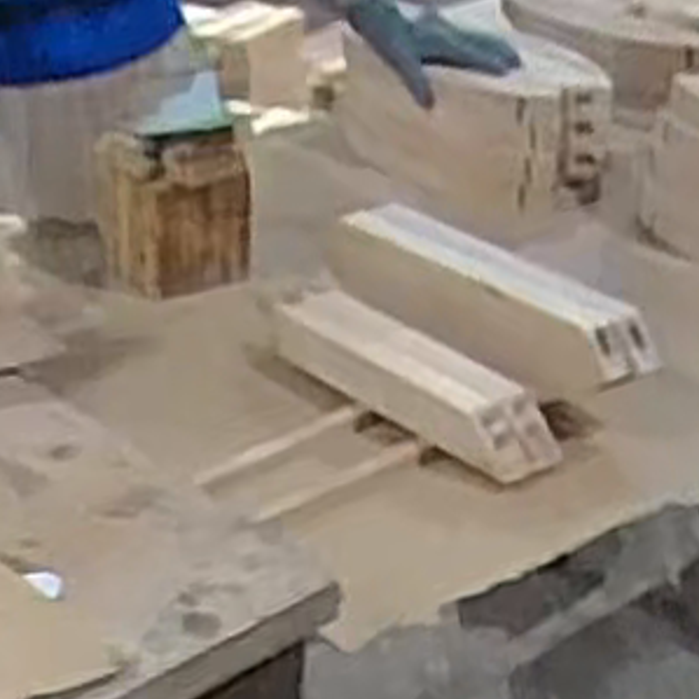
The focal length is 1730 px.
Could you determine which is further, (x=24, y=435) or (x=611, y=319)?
(x=611, y=319)

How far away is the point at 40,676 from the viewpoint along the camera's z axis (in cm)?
61.2

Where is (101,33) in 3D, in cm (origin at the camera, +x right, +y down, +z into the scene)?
(-26.8, -34.1, 188.5)

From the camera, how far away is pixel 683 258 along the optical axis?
5.481 feet

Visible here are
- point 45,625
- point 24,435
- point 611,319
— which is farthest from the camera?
point 611,319

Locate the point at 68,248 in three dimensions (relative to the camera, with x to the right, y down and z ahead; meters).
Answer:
(-0.275, -0.098, 1.704)

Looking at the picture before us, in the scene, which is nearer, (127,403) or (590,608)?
(127,403)

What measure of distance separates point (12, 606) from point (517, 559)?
24.18 inches

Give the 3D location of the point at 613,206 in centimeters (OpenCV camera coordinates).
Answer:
(26.9, -14.5, 175.1)

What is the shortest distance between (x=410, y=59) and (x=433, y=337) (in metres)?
0.49

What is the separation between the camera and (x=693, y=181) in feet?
5.45

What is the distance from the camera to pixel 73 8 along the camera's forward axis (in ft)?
5.90

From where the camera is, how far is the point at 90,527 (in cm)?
70.5

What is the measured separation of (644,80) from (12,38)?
71.1cm

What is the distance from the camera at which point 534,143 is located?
1.82 meters

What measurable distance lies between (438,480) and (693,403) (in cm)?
23.7

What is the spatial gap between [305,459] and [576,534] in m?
0.21

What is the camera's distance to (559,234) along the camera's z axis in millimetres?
1780

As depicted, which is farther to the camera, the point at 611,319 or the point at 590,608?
the point at 590,608

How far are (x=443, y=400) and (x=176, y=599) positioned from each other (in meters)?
0.67

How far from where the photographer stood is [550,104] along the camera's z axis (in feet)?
5.86

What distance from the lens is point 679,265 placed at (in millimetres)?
1663

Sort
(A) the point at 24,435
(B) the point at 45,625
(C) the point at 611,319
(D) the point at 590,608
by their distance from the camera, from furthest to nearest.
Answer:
(D) the point at 590,608
(C) the point at 611,319
(A) the point at 24,435
(B) the point at 45,625
